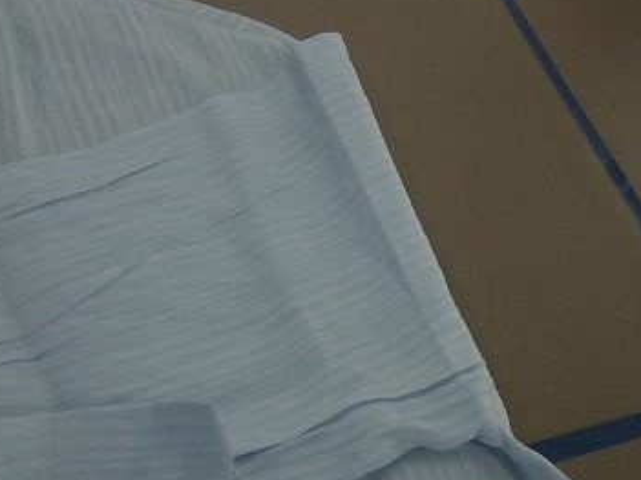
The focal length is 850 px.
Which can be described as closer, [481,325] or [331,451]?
[331,451]

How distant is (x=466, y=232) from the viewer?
37.4cm

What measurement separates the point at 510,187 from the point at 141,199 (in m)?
0.176

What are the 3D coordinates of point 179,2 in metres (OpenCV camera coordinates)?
(-0.064, -0.108, 0.399)

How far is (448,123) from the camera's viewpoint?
416 mm

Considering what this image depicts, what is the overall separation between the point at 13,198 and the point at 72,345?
0.062m

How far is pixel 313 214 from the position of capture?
1.120 feet

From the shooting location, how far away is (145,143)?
1.121 feet

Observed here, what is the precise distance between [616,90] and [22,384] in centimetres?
36.7

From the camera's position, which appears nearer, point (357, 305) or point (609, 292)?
point (357, 305)

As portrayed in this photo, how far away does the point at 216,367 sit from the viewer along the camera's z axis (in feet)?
0.948

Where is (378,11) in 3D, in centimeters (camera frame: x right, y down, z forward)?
(3.1, -12.0, 45.2)

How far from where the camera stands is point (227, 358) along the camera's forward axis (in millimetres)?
292

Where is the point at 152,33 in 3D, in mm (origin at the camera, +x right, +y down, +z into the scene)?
(-72, -89, 380)

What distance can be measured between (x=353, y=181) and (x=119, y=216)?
97 mm

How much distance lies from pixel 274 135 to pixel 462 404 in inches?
5.49

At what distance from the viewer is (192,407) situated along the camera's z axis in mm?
262

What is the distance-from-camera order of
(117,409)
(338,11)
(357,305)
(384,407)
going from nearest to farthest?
(117,409), (384,407), (357,305), (338,11)

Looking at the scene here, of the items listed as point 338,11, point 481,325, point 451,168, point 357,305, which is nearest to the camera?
point 357,305

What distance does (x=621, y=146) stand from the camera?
17.91 inches

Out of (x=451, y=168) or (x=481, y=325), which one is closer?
(x=481, y=325)

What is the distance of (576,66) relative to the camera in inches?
19.21

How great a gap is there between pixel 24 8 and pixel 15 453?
0.198 meters
